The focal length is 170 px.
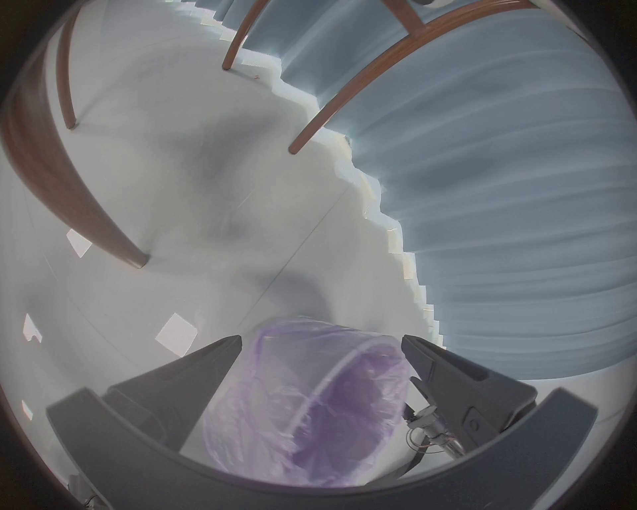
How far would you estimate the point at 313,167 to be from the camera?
46.4 centimetres

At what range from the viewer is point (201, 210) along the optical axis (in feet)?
0.91

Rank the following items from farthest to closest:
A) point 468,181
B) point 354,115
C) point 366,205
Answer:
1. point 366,205
2. point 354,115
3. point 468,181

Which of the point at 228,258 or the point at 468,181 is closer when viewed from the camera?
the point at 228,258

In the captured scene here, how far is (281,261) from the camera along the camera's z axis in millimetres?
376

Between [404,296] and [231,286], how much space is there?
737mm

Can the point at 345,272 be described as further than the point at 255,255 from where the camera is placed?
Yes

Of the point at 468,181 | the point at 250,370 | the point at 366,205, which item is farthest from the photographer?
the point at 366,205

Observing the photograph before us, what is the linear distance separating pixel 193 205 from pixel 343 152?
0.52 metres

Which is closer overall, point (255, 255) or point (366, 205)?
point (255, 255)

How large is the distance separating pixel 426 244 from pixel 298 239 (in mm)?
529

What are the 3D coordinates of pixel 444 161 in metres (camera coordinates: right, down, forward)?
(0.394, -0.293, 0.421)

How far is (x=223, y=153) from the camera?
30.7cm

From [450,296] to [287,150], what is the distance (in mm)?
969

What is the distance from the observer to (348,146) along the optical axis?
0.59 m

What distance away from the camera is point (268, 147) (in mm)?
378

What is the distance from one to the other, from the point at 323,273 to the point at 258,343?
0.23m

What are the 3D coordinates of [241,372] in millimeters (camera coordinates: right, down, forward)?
(-154, 235, 288)

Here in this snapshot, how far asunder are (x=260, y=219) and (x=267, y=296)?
16.1cm

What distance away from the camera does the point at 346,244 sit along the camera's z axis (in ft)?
1.70

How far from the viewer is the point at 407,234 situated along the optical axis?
0.68 meters

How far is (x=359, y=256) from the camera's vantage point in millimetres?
553

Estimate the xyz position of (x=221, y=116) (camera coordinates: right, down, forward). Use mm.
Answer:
(-228, -326, 300)
